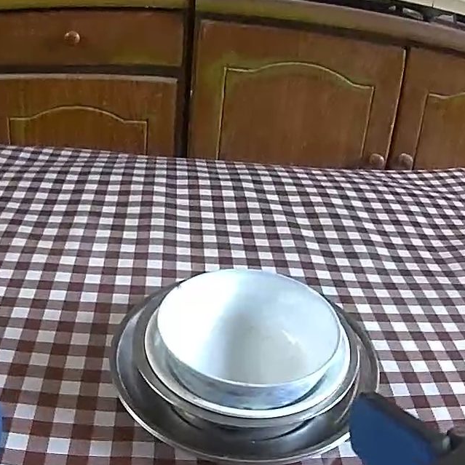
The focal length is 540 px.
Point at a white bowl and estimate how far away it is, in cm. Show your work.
Pixel: (252, 335)
Opposite edges: (157, 329), (337, 349)
Size in pixels = √((337 - 157)² + (349 - 329)²) = 181 px
Actual size ≈ 12.5 cm
Distance = focal length × actual size / size in pixels = 540 × 12.5 / 181 = 37.3 cm
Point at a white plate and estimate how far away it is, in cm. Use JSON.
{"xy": [331, 385], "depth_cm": 35.5}
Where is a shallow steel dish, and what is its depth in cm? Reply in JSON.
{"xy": [244, 436], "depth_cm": 34.6}
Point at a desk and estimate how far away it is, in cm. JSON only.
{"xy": [49, 244], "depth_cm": 58.9}
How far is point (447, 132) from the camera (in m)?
0.90
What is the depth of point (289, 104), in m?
0.90
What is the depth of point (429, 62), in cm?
83.6
